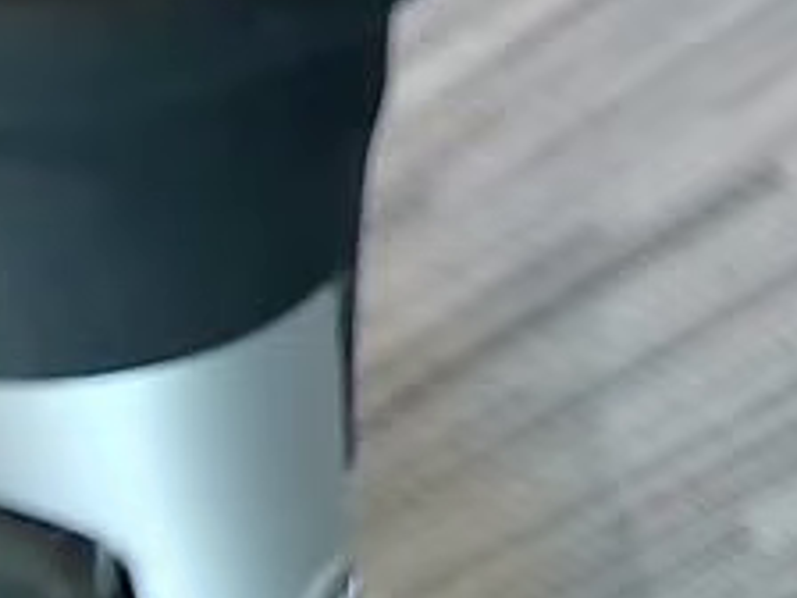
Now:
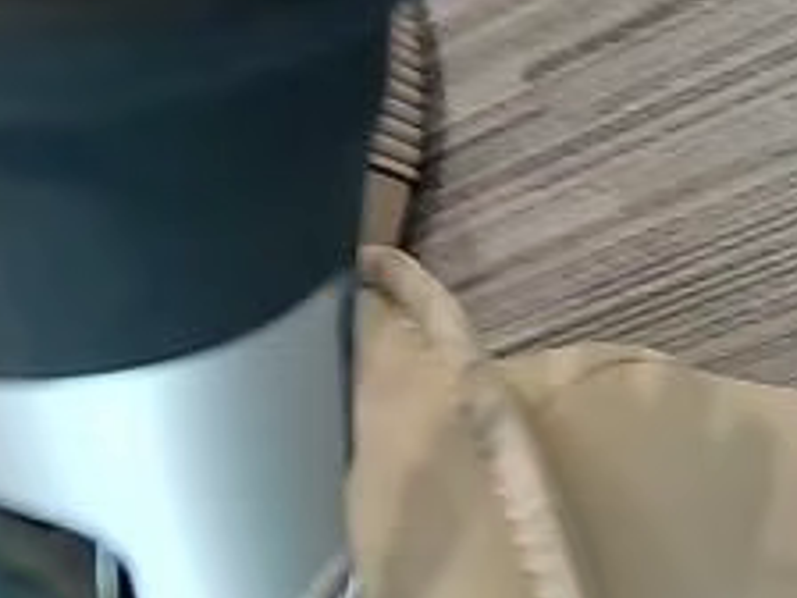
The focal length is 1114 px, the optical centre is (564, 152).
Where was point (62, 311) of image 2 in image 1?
on the gripper
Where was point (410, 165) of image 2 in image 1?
hidden
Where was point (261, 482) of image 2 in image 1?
on the gripper
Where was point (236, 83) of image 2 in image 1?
on the gripper
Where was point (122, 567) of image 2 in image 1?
on the gripper
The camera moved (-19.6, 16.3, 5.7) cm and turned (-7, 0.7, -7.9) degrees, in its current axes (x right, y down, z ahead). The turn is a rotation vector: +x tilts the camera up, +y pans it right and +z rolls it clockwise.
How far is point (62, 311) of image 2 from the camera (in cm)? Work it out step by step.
In image 1: it moves with the camera, so can't triangulate
Estimated depth: about 6.7 cm
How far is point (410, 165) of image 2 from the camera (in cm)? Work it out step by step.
In image 1: hidden, so can't triangulate
Estimated depth: about 74.9 cm
